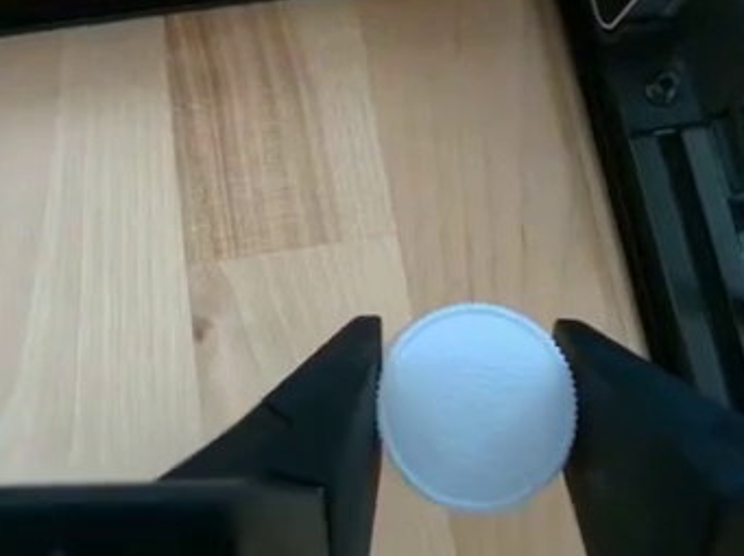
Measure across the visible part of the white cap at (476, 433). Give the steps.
Real size ≈ 2.5 cm
Endpoints: (476, 304), (476, 509)
Size in pixels = 509 - 304 = 205 px
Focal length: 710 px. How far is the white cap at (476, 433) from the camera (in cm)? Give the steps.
Distance from the camera = focal length * real size / size in pixels = 710 * 2.5 / 205 = 8.7 cm
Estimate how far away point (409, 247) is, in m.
0.158
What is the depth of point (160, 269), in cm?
15.3
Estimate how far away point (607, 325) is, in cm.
15.7
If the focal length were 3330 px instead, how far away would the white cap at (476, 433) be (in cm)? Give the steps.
Distance from the camera = focal length * real size / size in pixels = 3330 * 2.5 / 205 = 40.6 cm
